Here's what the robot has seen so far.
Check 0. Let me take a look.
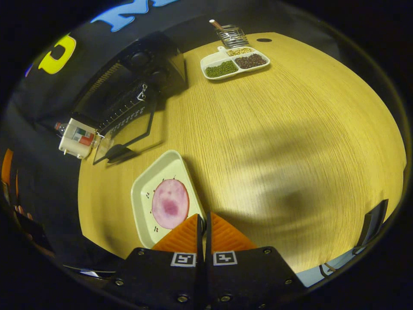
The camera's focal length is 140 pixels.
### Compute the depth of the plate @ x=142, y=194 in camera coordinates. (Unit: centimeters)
22.4 centimetres

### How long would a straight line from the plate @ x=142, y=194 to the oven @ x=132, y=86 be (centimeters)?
37.2 centimetres

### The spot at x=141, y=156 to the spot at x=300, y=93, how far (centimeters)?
33.4 centimetres

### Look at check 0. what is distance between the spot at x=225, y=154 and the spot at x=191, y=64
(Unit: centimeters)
35.3 centimetres

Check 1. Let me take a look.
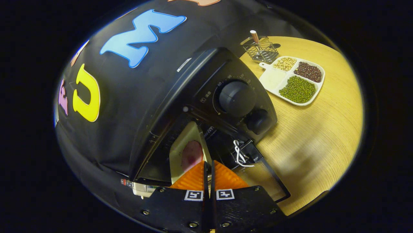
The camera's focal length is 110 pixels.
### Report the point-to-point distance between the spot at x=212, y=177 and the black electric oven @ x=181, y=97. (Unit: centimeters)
9.6 centimetres

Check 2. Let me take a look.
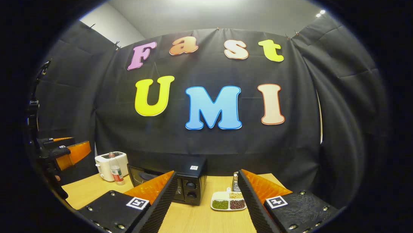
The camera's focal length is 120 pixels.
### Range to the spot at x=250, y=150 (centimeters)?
65.5 centimetres

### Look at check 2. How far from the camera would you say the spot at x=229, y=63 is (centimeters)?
72.9 centimetres

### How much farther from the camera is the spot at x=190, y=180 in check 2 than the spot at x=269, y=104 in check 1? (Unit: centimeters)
25.2 centimetres

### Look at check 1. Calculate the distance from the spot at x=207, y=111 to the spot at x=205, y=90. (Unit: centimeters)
2.5 centimetres

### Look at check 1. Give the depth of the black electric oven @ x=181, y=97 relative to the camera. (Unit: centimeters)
8.7 centimetres

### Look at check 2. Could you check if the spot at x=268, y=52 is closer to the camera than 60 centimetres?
No

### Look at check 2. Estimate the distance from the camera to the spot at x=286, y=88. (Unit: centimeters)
64.7 centimetres

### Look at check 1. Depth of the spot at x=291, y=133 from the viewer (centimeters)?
14.1 centimetres

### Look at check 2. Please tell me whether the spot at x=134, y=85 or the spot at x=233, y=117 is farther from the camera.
The spot at x=134, y=85

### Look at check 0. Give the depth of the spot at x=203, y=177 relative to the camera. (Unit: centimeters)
19.5 centimetres

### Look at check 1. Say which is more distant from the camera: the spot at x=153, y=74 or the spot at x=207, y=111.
The spot at x=153, y=74

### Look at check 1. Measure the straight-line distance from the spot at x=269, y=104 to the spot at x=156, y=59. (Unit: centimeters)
39.3 centimetres

